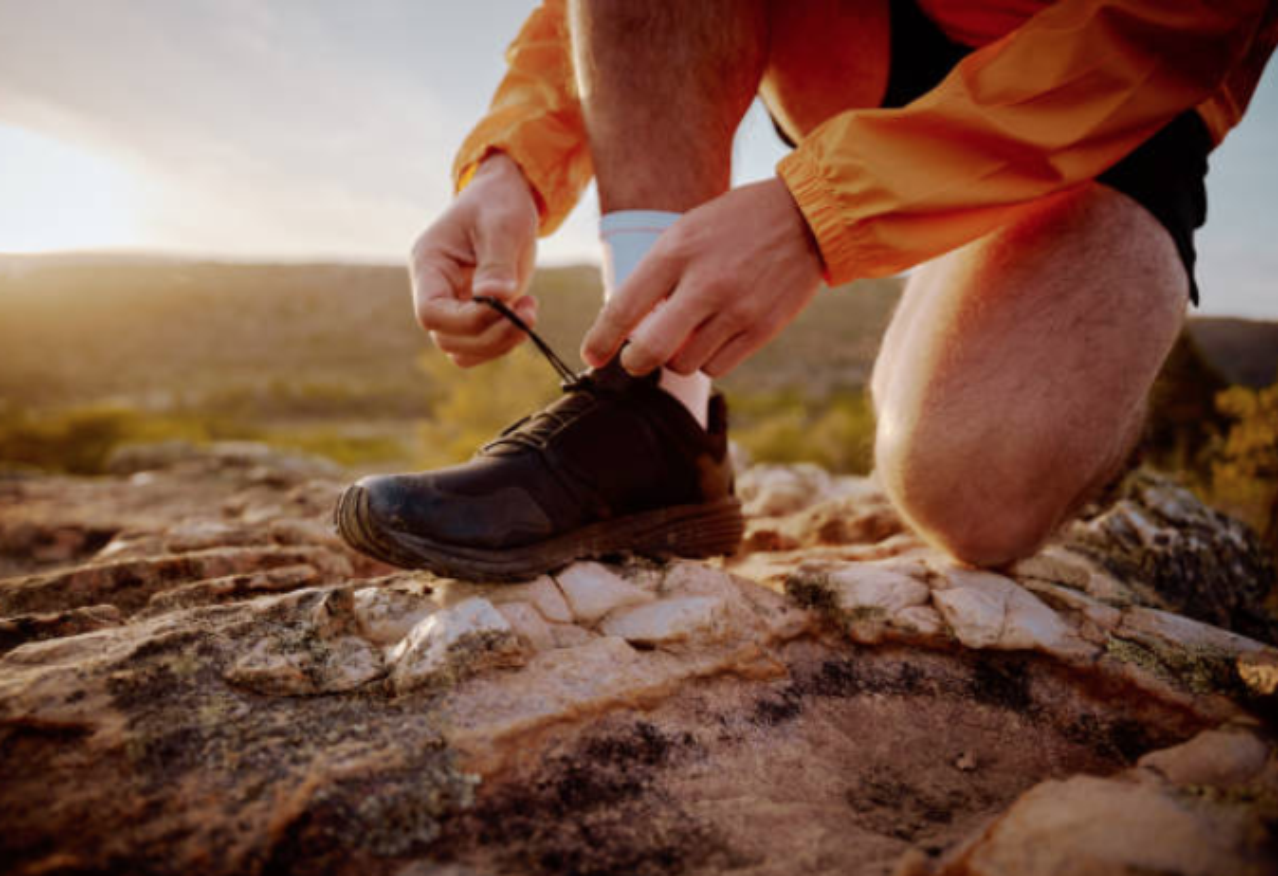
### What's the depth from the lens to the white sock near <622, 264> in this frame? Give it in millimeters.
507 millimeters

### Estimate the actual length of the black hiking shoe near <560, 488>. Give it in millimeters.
273 millimeters

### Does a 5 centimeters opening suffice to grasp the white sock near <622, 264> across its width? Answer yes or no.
no

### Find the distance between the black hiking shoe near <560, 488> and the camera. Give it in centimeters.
47.7 centimeters

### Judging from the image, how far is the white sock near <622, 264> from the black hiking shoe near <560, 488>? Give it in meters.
0.167 meters

